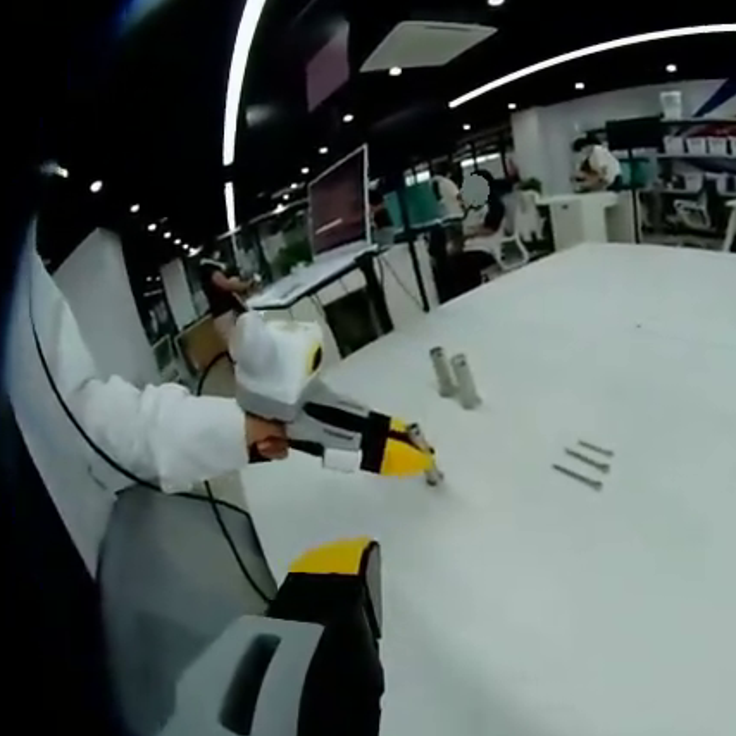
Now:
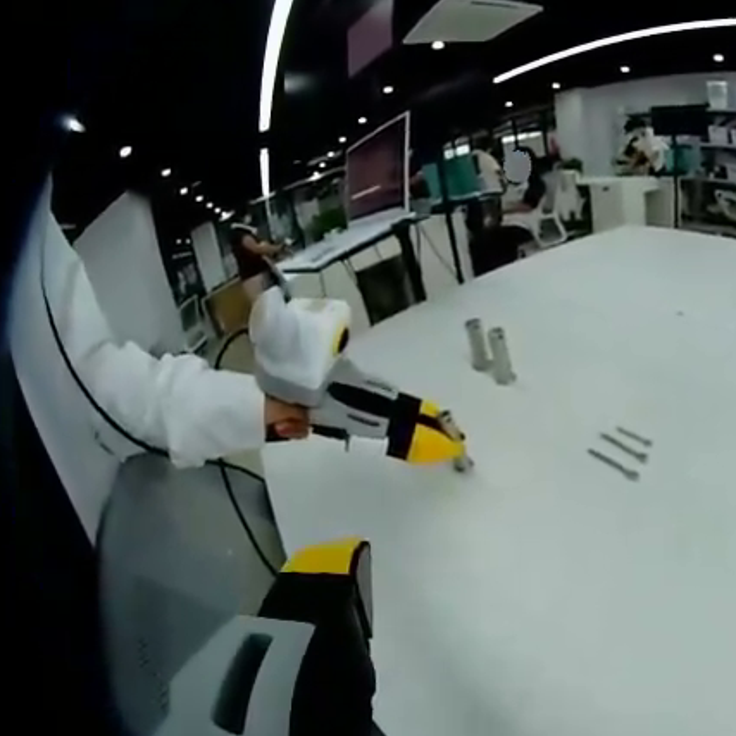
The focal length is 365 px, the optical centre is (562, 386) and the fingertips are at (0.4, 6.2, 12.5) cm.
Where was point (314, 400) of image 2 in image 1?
[291, 415]
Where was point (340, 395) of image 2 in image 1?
[315, 413]
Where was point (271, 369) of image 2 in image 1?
[250, 385]
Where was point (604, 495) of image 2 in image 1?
[573, 508]
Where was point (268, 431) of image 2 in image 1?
[250, 452]
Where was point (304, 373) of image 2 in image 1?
[280, 387]
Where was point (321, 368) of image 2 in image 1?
[297, 383]
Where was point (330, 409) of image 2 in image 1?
[306, 424]
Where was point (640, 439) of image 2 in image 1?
[602, 450]
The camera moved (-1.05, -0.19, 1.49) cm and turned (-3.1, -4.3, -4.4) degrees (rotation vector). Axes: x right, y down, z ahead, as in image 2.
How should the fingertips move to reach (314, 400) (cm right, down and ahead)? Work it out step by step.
Match in image 1: (291, 415)
Lens distortion: too large to triangulate
Depth by eye ≈ 21.8 cm
Right of the camera ≈ -17.8 cm
Down from the camera ≈ 1.0 cm
Offset = (right, down, depth) − fingertips = (-17.8, 1.0, 21.8) − (0.4, 6.2, 12.5) = (-18.2, -5.2, 9.3) cm
Between the fingers? no
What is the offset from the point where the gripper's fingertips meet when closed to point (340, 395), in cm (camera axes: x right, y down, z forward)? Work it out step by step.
Match in image 1: (315, 413)
Lens distortion: too large to triangulate
Depth by eye ≈ 25.2 cm
Right of the camera ≈ -17.7 cm
Down from the camera ≈ 0.7 cm
Offset = (right, down, depth) − fingertips = (-17.7, 0.7, 25.2) − (0.4, 6.2, 12.5) = (-18.1, -5.5, 12.7) cm
Between the fingers? no
